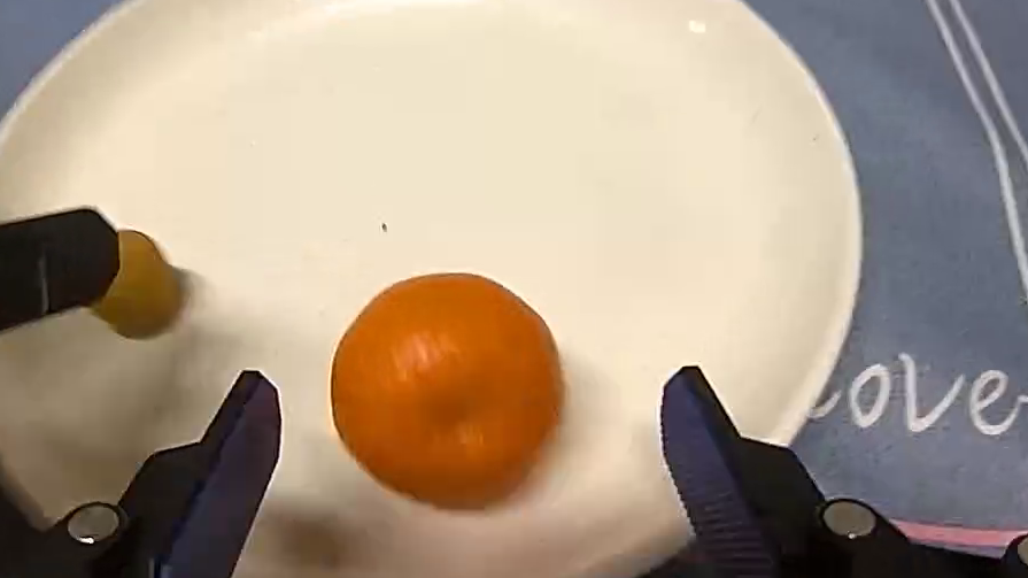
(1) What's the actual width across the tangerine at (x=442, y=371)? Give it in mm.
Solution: Something like 44mm.
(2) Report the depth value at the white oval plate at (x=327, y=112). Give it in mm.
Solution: Its depth is about 231mm.
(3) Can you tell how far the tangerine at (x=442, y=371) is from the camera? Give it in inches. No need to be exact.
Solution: The depth is 5in.
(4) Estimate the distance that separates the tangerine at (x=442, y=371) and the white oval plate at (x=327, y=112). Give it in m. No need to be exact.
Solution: About 0.13m apart.
